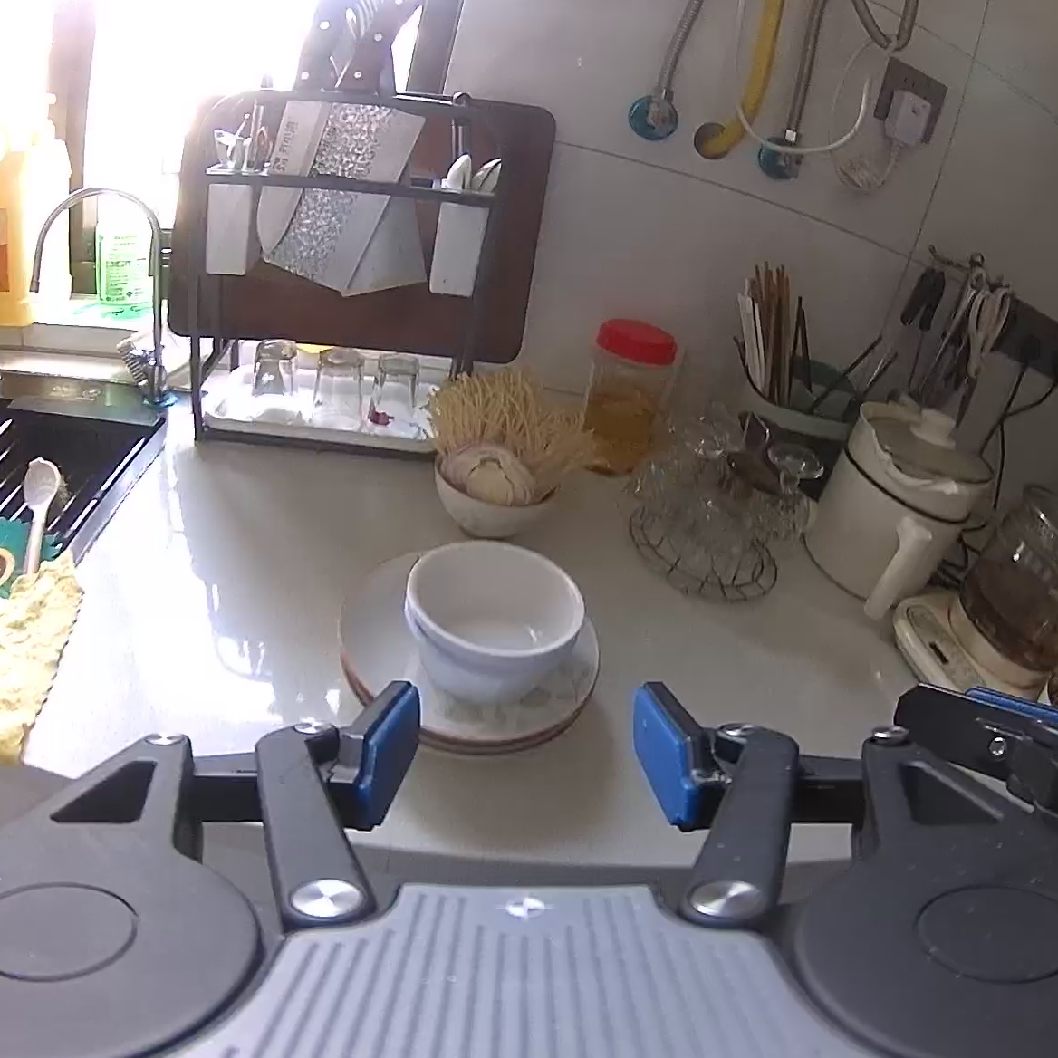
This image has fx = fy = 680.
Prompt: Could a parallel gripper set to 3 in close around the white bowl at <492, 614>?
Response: Nope.

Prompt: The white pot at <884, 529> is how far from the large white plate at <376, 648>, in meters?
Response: 0.528 m.

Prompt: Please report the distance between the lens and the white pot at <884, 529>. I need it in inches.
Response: 25.8 in.

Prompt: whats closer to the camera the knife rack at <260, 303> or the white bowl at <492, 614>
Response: The white bowl.

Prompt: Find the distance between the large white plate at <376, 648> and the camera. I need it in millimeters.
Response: 476 mm.

